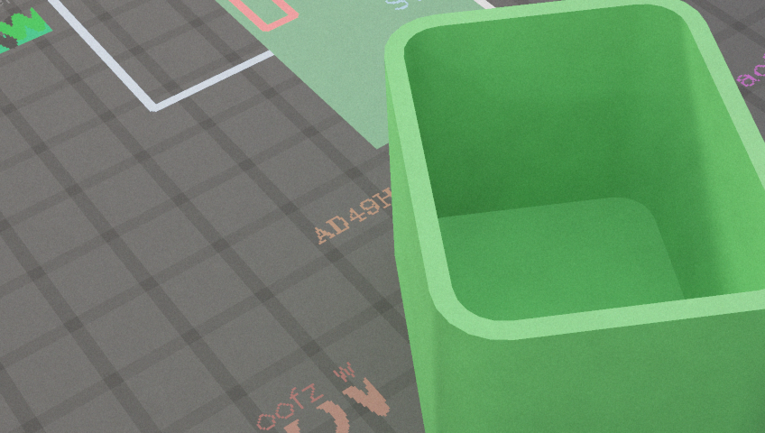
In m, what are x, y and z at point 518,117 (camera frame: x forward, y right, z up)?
(0.368, 0.040, 0.029)

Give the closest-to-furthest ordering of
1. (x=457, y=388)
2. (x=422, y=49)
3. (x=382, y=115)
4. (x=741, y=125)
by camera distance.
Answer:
(x=457, y=388) < (x=741, y=125) < (x=422, y=49) < (x=382, y=115)

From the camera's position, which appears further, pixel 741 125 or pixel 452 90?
pixel 452 90

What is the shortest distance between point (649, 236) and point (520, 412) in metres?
0.12

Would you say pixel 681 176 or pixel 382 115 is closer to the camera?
pixel 681 176

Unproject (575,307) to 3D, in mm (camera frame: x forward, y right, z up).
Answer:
(368, 57, -27)

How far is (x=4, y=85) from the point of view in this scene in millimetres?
453

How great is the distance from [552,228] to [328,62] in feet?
0.37

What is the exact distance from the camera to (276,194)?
1.342ft

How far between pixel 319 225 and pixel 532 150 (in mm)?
72

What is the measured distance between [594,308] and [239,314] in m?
0.10

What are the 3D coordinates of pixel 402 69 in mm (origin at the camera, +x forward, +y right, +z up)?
(328, 5, 38)

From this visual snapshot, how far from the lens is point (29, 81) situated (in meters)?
0.45

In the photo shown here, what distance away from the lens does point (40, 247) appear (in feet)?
1.30

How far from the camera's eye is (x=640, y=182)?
15.34 inches

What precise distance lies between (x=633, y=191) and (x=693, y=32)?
74 mm

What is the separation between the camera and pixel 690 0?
18.49 inches

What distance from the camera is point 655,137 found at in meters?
0.37

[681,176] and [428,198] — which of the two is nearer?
[428,198]

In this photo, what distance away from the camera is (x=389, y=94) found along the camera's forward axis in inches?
12.93

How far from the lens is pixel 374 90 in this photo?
1.451 feet

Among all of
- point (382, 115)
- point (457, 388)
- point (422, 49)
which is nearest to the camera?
point (457, 388)

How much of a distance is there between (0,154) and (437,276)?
20.9 cm
